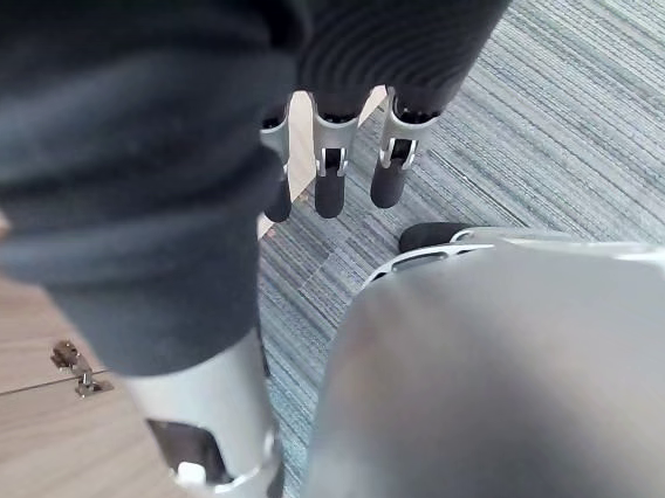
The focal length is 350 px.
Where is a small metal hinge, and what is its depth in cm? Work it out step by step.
Position in the image: (75, 361)
Edge pixels: (54, 345), (97, 392)
Apparent span = √((97 − 54)² + (392 − 345)²) = 64 px
Physical span ≈ 9.5 cm
Depth = focal length × physical span ÷ apparent span = 350 × 9.5 ÷ 64 = 52.0 cm
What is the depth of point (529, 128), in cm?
54.1
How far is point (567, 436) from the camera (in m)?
0.102
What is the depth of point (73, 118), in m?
0.039
